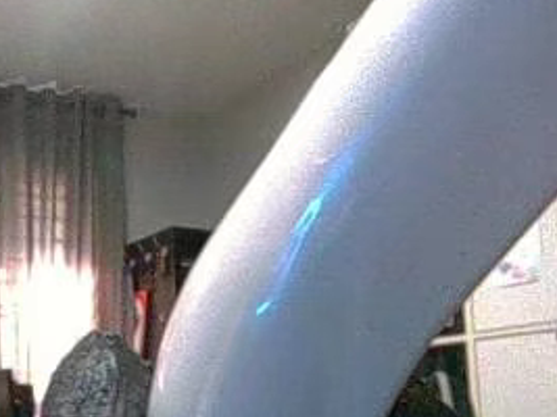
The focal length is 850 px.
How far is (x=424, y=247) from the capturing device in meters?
0.075

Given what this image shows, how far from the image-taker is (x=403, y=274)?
74 millimetres

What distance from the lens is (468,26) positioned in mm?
78

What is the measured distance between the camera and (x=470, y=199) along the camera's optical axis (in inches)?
3.05

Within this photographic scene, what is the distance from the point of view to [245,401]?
0.234ft

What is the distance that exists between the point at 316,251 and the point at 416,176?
11 millimetres

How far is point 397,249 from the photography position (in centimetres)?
7.5

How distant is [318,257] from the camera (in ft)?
0.241

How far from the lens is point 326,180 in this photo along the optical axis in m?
0.076

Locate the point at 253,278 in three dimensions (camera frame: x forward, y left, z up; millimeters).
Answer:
(75, 2, -6)

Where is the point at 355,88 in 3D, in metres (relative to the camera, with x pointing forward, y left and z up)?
(0.080, -0.007, 0.011)

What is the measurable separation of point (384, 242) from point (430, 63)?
0.053ft

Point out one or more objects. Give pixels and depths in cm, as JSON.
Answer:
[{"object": "pale grip", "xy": [326, 359], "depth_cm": 7.2}]
